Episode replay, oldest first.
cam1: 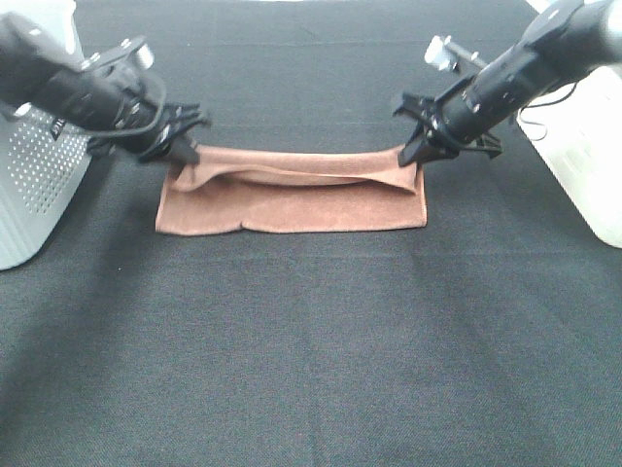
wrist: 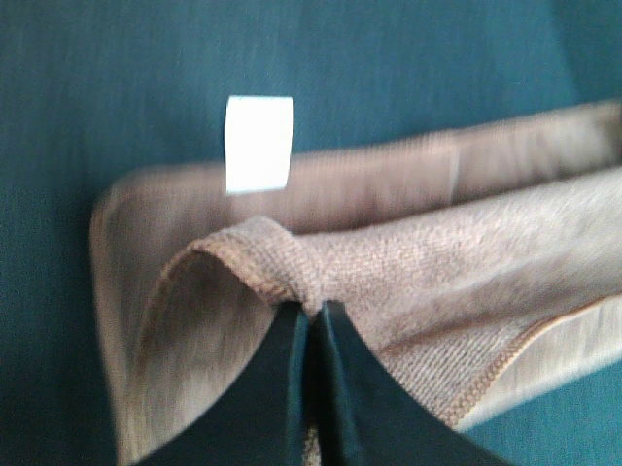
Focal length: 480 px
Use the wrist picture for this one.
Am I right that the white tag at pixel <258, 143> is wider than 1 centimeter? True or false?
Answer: true
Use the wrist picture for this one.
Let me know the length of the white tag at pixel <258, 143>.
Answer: approx. 4.3 centimeters
